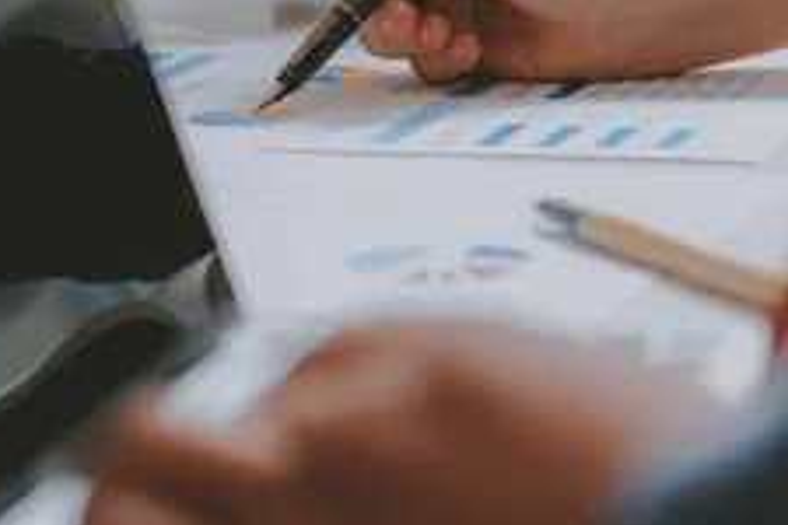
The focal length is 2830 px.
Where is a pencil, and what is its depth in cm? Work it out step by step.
Position in the image: (670, 257)
Endpoints: (537, 208), (782, 302)
Apparent span = sqrt((782 - 537)**2 + (302 - 208)**2) = 262 px
Physical span ~ 8.4 cm
Depth = focal length * physical span / apparent span = 2830 * 8.4 / 262 = 90.7 cm
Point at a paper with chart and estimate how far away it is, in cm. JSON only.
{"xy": [488, 106], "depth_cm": 115.3}
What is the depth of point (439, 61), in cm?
119.9
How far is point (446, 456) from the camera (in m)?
0.64
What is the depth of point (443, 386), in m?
0.65
